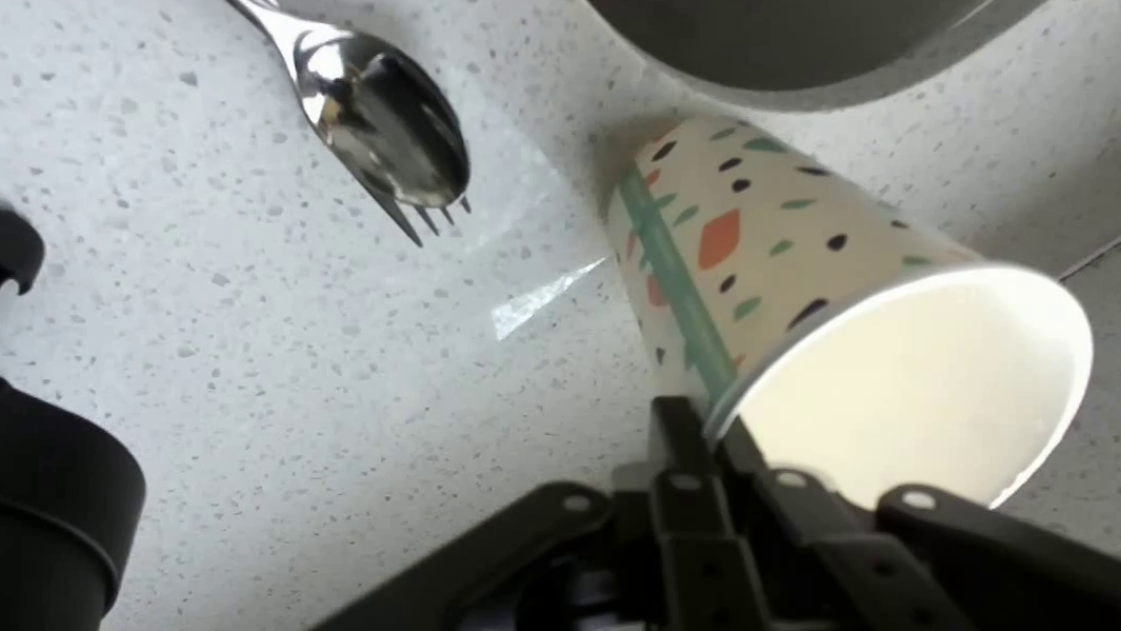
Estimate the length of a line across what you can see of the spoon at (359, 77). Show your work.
Real size: about 2.7 cm
Opposite edges: (310, 122), (395, 46)
Size in the image = sqrt((395 - 310)^2 + (122 - 46)^2) = 114 px
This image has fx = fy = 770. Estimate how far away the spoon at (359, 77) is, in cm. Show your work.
Depth = focal length * real size / size in the image = 770 * 2.7 / 114 = 18.2 cm
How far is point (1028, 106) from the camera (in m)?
0.260
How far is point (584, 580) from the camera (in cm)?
12.0
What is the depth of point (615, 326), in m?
0.280
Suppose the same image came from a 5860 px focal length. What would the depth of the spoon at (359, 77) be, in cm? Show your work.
Depth = focal length * real size / size in the image = 5860 * 2.7 / 114 = 138.8 cm
